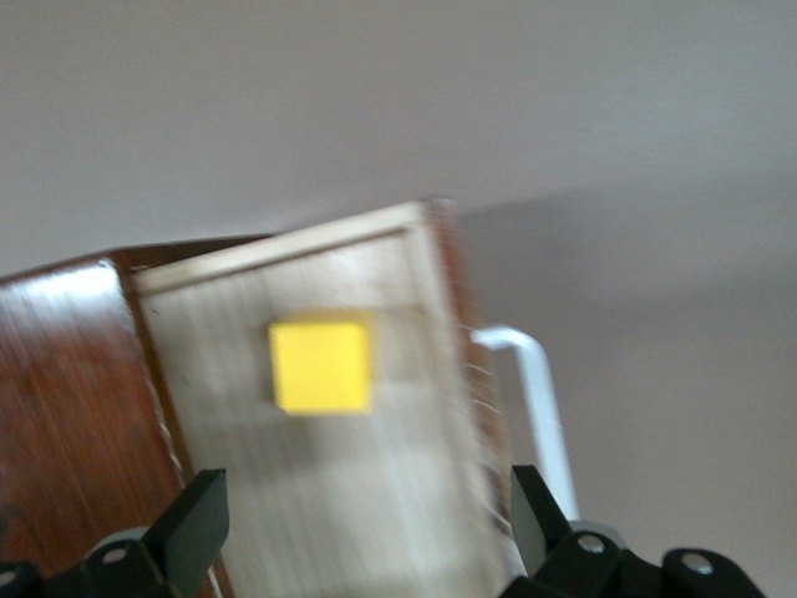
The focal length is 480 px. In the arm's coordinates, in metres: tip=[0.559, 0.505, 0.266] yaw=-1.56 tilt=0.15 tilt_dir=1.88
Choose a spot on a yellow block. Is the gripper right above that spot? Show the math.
Yellow block: at (321, 364)
Spot straight below the gripper: (408, 376)
Offset right in the image ≈ -0.035 m
Offset up in the image ≈ 0.020 m
Image right, in the arm's axes = (cos(yaw), sin(yaw)) = (cos(-1.56), sin(-1.56)) = (0.011, -1.000)
Image up, in the arm's axes = (-sin(yaw), cos(yaw)) = (1.000, 0.011)
Move = offset right * image right + offset up * image up = -0.035 * (0.011, -1.000) + 0.020 * (1.000, 0.011) = (0.020, 0.035) m
Goal = tip + move = (0.559, 0.505) + (0.020, 0.035) = (0.579, 0.540) m
Distance to move = sqrt(0.020^2 + 0.035^2) = 0.040 m
Lined up (within 0.02 m)? 0.040 >= 0.02, so no
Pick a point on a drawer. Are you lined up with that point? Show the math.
Drawer: at (250, 474)
Spot straight below the gripper: (408, 376)
Offset right in the image ≈ -0.091 m
Offset up in the image ≈ -0.057 m
Image right, in the arm's axes = (cos(yaw), sin(yaw)) = (cos(-1.56), sin(-1.56)) = (0.011, -1.000)
Image up, in the arm's axes = (-sin(yaw), cos(yaw)) = (1.000, 0.011)
Move = offset right * image right + offset up * image up = -0.091 * (0.011, -1.000) + (-0.057) * (1.000, 0.011) = (-0.058, 0.090) m
Goal = tip + move = (0.559, 0.505) + (-0.058, 0.090) = (0.501, 0.595) m
Distance to move = sqrt((-0.058)^2 + 0.090^2) = 0.107 m
Lined up (within 0.02 m)? 0.107 >= 0.02, so no
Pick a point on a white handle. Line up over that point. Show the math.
White handle: at (538, 399)
Spot straight below the gripper: (408, 376)
Offset right in the image ≈ 0.075 m
Offset up in the image ≈ -0.019 m
Image right, in the arm's axes = (cos(yaw), sin(yaw)) = (cos(-1.56), sin(-1.56)) = (0.011, -1.000)
Image up, in the arm's axes = (-sin(yaw), cos(yaw)) = (1.000, 0.011)
Move = offset right * image right + offset up * image up = 0.075 * (0.011, -1.000) + (-0.019) * (1.000, 0.011) = (-0.018, -0.075) m
Goal = tip + move = (0.559, 0.505) + (-0.018, -0.075) = (0.541, 0.430) m
Distance to move = sqrt((-0.018)^2 + (-0.075)^2) = 0.077 m
Already lined up (within 0.02 m)? 0.077 >= 0.02, so no
